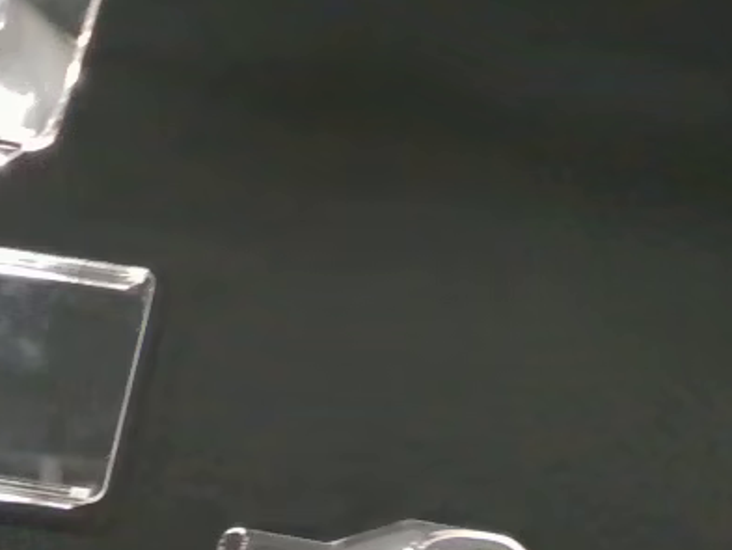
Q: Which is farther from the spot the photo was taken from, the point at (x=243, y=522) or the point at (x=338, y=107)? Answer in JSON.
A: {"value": "point at (x=338, y=107)"}
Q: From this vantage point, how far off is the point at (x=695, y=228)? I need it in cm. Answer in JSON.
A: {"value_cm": 48.6}
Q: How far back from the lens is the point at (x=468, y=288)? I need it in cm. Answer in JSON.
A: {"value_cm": 45.5}
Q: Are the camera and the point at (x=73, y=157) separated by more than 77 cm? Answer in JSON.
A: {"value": false}
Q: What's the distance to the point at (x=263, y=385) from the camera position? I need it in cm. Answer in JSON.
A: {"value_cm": 42.1}
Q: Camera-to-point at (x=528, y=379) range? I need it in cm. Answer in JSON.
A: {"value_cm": 43.6}
